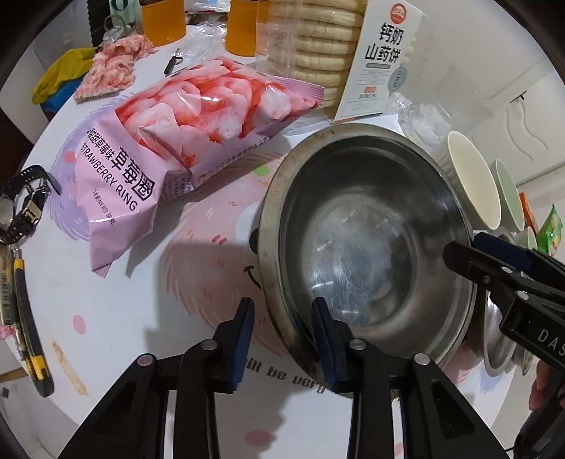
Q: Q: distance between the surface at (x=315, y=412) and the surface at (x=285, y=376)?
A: Approximately 45 millimeters.
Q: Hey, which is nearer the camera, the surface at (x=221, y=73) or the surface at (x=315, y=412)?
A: The surface at (x=221, y=73).
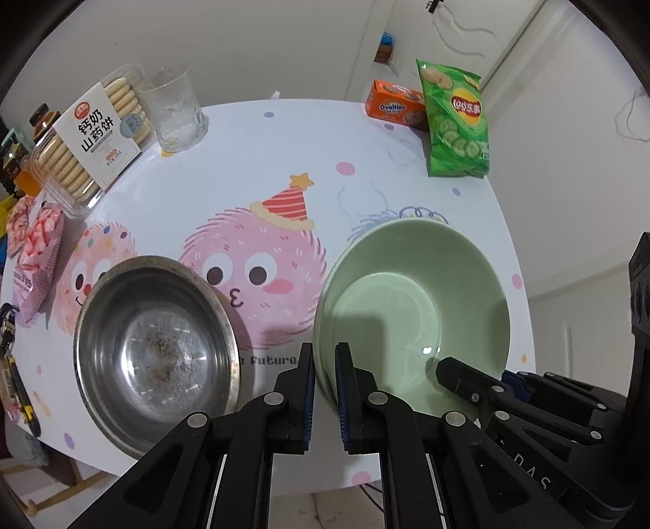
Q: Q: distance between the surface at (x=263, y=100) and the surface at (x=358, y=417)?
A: Approximately 445 millimeters.
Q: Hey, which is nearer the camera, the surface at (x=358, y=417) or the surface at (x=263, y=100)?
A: The surface at (x=358, y=417).
